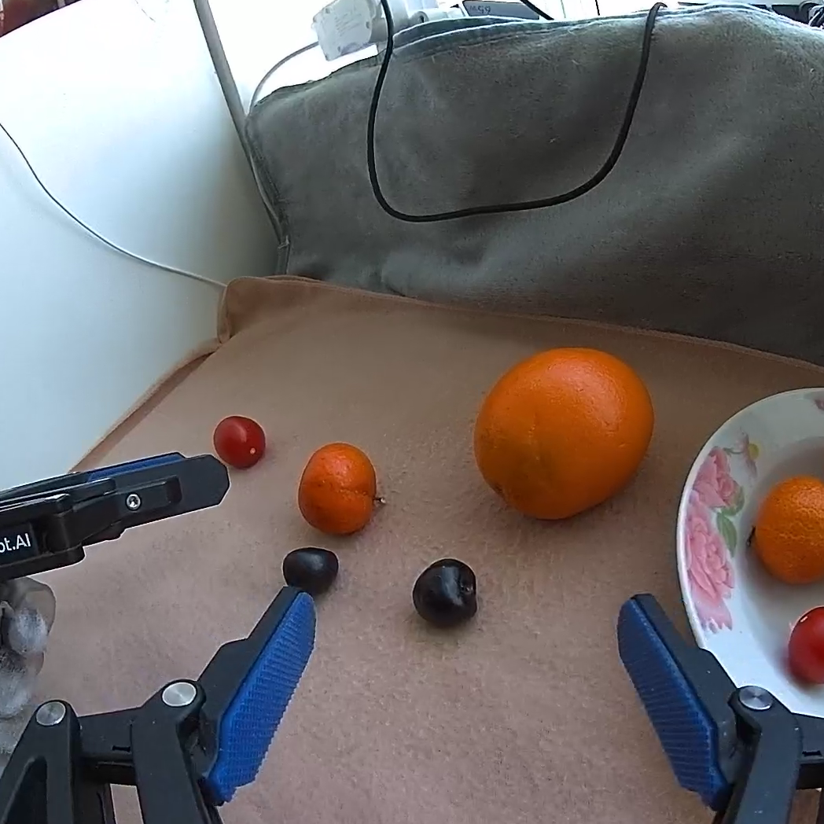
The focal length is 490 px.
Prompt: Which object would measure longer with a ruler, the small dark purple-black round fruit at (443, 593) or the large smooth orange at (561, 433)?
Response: large smooth orange

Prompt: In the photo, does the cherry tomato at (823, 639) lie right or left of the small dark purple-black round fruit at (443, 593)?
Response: right

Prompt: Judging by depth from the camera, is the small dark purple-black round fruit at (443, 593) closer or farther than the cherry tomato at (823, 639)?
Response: farther

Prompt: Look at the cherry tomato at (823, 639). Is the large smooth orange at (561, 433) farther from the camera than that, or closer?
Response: farther

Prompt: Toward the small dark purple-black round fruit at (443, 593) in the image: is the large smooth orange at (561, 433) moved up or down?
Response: down

